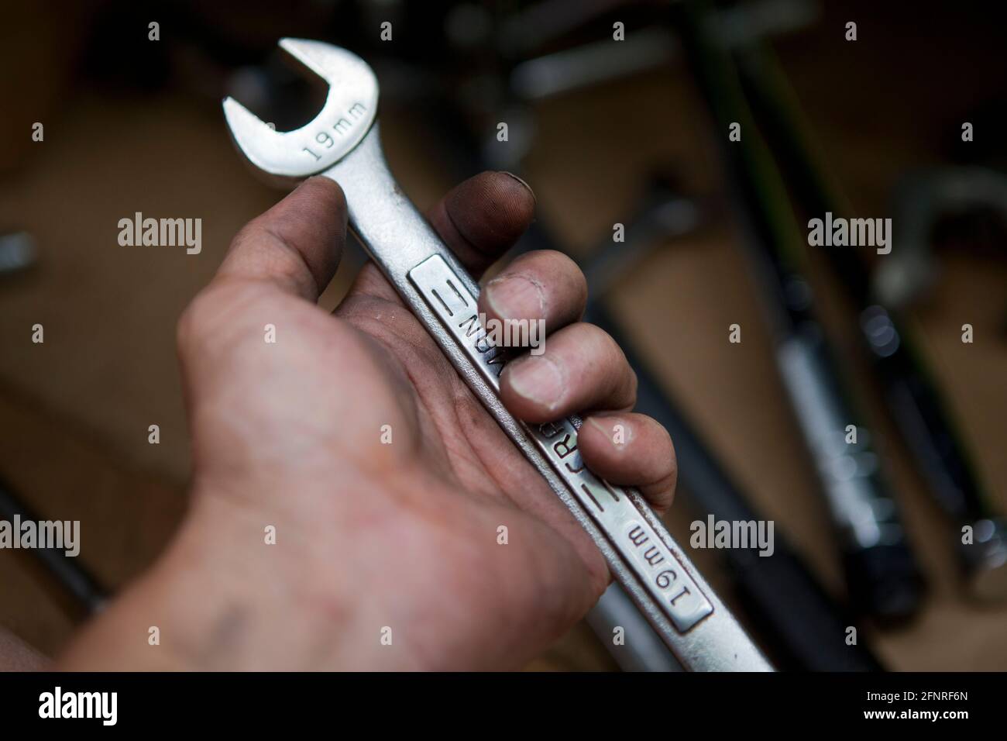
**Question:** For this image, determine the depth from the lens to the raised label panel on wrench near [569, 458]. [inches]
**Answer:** approx. 12.8 inches

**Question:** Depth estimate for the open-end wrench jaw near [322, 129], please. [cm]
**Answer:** approx. 34.1 centimeters

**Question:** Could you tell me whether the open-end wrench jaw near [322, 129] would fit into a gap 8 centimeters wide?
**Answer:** yes

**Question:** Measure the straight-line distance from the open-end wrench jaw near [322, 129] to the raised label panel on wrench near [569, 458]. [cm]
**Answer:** approx. 11.2 centimeters

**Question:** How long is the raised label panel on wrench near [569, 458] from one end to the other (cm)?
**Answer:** approx. 11.8 centimeters

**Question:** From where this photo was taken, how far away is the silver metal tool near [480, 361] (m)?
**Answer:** approx. 0.328 meters

